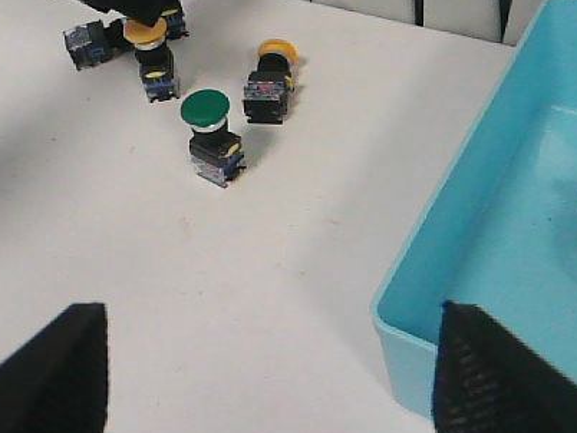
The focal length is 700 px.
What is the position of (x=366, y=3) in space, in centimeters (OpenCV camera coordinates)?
(7.8, -21.3, 70.2)

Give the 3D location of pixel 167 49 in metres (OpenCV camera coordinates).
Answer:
(-0.110, -0.151, 0.630)

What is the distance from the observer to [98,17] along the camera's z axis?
753 millimetres

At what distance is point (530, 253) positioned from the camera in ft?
1.64

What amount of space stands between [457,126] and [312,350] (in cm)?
23.7

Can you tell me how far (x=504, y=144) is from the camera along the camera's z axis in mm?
521

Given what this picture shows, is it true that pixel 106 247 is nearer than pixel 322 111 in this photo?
Yes

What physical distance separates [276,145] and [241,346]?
19.2cm

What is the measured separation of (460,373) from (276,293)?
40.8 cm

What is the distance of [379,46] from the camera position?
0.67m

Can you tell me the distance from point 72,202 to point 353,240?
238 millimetres

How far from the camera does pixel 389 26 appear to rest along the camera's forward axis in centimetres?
68.9

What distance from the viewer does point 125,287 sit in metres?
0.53

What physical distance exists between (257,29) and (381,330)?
0.43 m

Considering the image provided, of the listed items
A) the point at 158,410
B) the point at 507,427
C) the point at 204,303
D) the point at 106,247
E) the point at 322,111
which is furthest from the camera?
the point at 322,111

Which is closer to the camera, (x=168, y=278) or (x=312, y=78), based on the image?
(x=168, y=278)

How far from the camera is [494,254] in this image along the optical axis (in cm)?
50.2

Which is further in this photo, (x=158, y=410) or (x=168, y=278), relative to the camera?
(x=168, y=278)

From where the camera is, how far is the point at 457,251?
0.49 m

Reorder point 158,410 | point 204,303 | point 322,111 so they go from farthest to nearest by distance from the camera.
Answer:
point 322,111, point 204,303, point 158,410

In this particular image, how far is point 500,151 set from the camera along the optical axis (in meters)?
0.52

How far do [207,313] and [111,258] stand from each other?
9.6cm

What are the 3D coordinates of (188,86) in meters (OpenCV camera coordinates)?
(-0.096, -0.124, 0.669)
